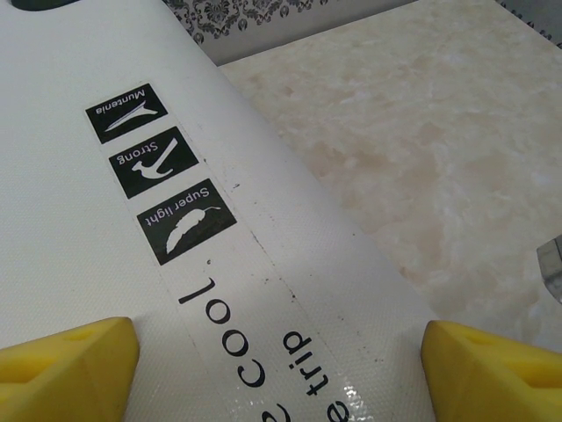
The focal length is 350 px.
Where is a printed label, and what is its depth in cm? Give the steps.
Location: (154, 160)
Endpoints: (118, 178), (187, 144)
Size in the image = sqrt((187 - 118)^2 + (178 - 144)^2) = 77 px
True size: about 2.6 cm
Distance from the camera = focal length * true size / size in the image = 350 * 2.6 / 77 = 11.8 cm
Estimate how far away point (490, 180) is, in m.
0.367
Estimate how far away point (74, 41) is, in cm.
15.1
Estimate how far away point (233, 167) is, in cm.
11.9
